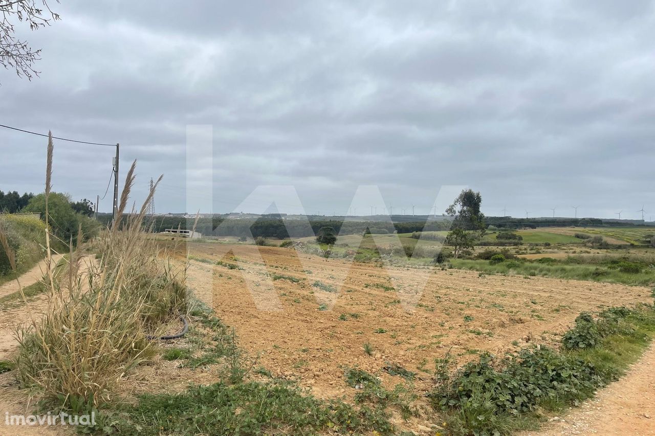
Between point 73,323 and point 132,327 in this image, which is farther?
point 132,327

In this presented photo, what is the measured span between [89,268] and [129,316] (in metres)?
0.80

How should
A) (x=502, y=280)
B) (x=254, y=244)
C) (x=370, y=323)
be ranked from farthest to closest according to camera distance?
(x=254, y=244), (x=502, y=280), (x=370, y=323)

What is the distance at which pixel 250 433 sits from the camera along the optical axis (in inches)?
110

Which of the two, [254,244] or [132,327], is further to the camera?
[254,244]

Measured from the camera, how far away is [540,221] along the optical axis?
189 feet

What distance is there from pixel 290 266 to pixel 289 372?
11228 mm

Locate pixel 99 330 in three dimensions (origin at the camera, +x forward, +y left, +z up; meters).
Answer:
(3.01, 1.77, -0.87)

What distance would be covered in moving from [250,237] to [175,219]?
1172cm

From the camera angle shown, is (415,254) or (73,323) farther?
(415,254)

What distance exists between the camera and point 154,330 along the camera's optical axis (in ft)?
16.9

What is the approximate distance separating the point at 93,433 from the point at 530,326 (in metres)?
6.82

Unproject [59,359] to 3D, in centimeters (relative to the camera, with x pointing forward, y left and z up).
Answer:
(288, 199, -105)

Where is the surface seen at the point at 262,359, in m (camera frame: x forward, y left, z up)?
(4.47, 0.75, -1.63)

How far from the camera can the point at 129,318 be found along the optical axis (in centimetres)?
354

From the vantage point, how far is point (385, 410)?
3.49 meters

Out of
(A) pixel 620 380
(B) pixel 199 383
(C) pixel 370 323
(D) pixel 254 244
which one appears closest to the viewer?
(B) pixel 199 383

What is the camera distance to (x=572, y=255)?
29.4 m

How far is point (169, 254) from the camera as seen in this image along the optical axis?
650 cm

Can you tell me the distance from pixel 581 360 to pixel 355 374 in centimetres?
292

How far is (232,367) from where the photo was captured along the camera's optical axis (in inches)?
152

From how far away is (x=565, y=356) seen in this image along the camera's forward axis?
196 inches

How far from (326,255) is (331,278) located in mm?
10333
